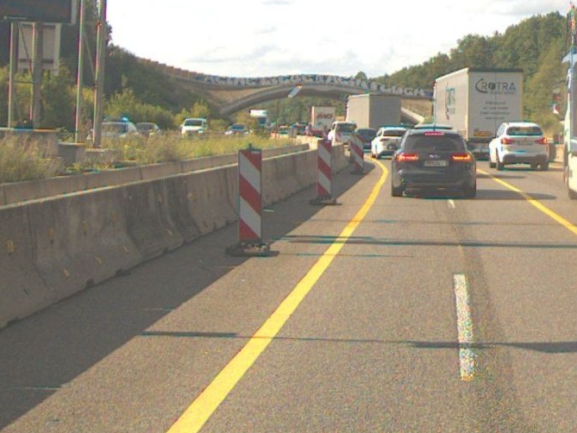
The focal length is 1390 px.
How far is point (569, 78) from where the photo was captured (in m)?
30.3

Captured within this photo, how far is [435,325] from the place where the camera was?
1072 centimetres

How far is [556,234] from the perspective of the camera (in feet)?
64.7

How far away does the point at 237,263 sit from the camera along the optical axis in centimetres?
1572

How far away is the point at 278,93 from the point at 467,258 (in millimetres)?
2962

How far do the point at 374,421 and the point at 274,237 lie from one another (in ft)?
39.4

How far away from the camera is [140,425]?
7244 mm

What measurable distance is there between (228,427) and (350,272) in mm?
7359

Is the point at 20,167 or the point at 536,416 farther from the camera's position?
the point at 20,167

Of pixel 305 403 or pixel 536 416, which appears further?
pixel 305 403

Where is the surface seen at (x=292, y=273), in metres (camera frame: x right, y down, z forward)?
(0.05, 0.57, 14.59)

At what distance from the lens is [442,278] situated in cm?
1403

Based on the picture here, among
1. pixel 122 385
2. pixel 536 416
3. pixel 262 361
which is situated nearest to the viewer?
pixel 536 416

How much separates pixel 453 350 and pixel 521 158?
1581 inches

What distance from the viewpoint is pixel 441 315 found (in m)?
11.3

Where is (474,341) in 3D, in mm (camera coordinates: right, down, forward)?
(1313, 847, 9847)

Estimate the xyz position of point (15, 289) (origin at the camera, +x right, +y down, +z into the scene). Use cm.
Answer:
(-208, 52, 1122)

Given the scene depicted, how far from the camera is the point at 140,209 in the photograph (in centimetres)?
1603

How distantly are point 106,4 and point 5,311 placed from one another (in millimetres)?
13308

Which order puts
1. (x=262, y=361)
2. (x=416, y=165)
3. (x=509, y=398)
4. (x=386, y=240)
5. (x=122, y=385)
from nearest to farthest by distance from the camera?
(x=509, y=398)
(x=122, y=385)
(x=262, y=361)
(x=386, y=240)
(x=416, y=165)

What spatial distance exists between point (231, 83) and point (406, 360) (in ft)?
26.6

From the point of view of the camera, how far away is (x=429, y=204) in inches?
1062

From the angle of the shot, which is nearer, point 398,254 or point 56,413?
point 56,413
